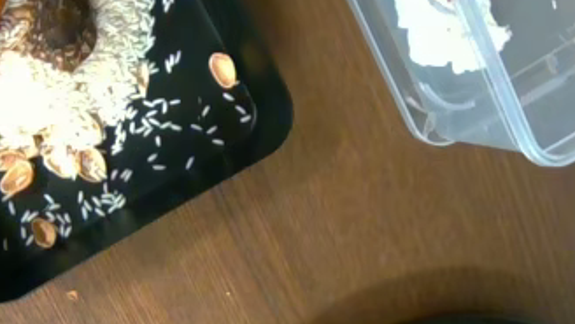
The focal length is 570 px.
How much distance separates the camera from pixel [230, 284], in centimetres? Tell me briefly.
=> The estimated depth of pixel [230, 284] from the camera is 33.5 cm.
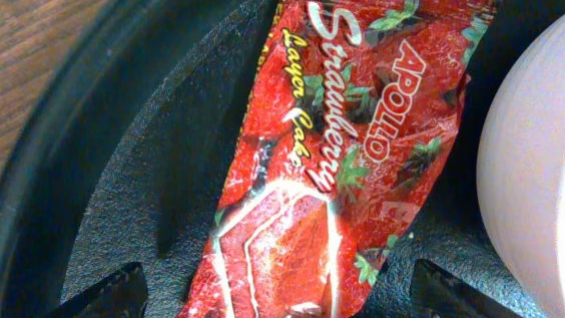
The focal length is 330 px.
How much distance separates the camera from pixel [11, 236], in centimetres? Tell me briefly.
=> The estimated depth of pixel [11, 236] from the camera is 9.5 cm.
